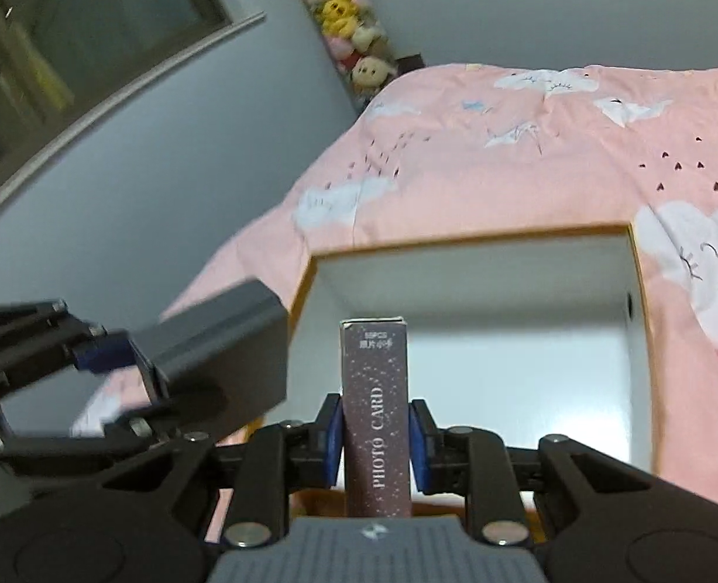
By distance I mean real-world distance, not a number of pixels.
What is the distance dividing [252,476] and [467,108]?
2.769 feet

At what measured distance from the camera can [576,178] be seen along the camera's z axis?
1.466 ft

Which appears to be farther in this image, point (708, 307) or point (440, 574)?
point (708, 307)

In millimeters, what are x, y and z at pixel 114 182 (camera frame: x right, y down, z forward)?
(-755, -338, 1173)

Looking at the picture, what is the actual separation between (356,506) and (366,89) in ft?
6.43

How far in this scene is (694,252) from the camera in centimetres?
35.2

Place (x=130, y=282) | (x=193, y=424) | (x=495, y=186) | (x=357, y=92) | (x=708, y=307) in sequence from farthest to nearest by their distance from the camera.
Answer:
(x=357, y=92) → (x=130, y=282) → (x=495, y=186) → (x=708, y=307) → (x=193, y=424)

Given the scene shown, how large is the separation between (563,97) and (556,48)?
1032 mm

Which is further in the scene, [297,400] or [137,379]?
[137,379]

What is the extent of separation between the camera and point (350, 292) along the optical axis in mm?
451

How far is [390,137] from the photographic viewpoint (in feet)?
2.61

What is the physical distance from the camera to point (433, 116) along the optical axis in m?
0.81

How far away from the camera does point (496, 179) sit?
0.49m

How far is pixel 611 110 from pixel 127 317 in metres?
1.38

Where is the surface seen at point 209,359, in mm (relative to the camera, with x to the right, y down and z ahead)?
(-60, 27, 167)

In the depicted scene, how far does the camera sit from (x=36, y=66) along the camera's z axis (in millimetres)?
950

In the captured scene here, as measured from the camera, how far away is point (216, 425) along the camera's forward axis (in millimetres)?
177
